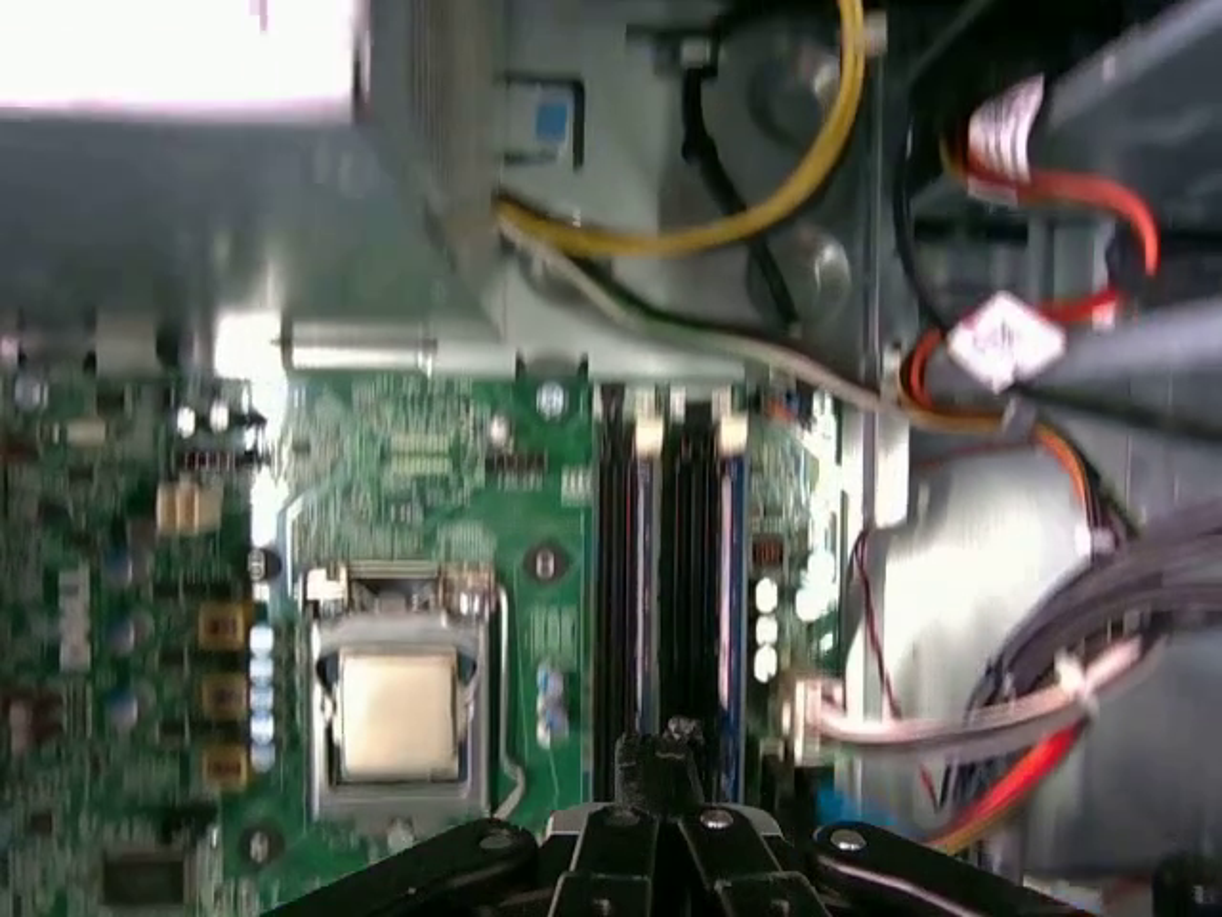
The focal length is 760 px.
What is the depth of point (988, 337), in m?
0.137
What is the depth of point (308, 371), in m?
0.198
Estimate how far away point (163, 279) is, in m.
0.122
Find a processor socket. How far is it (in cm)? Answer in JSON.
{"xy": [396, 705], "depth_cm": 19.5}
